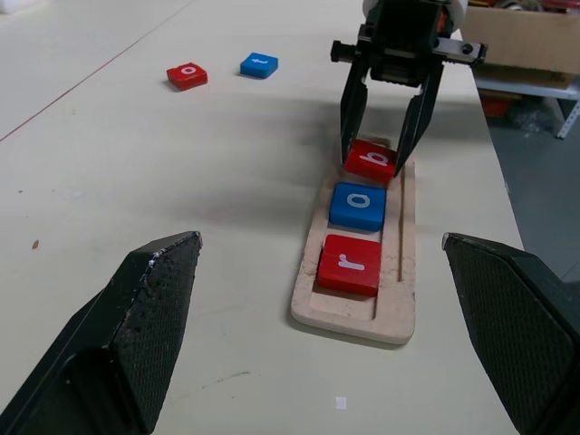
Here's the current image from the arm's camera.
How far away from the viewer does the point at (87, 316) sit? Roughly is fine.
Approximately 6 cm.
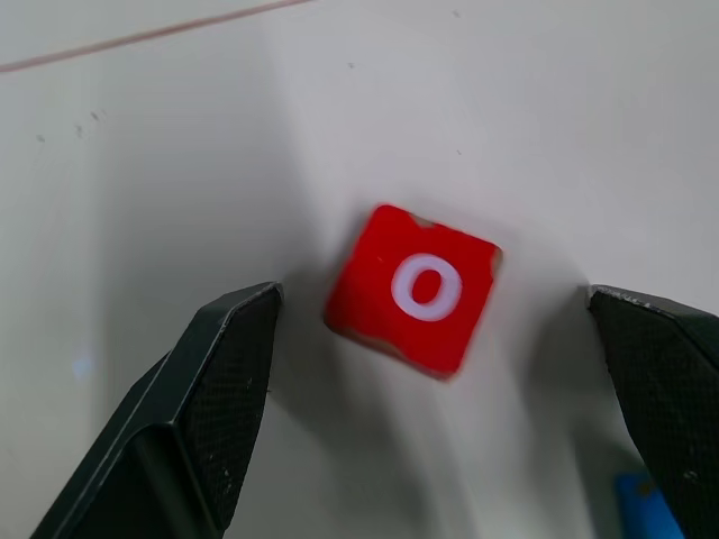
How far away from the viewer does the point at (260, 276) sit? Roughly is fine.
Approximately 11 cm.
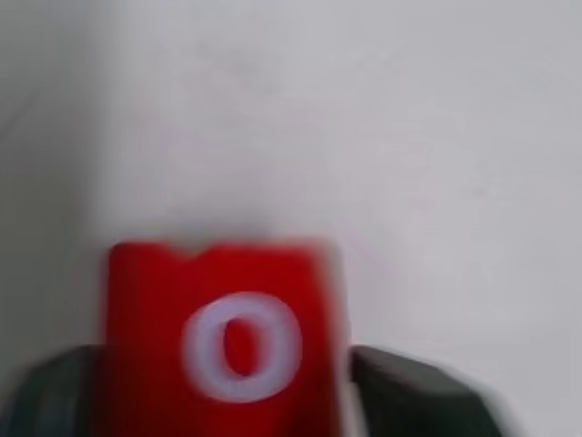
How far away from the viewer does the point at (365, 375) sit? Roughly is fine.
Approximately 9 cm.
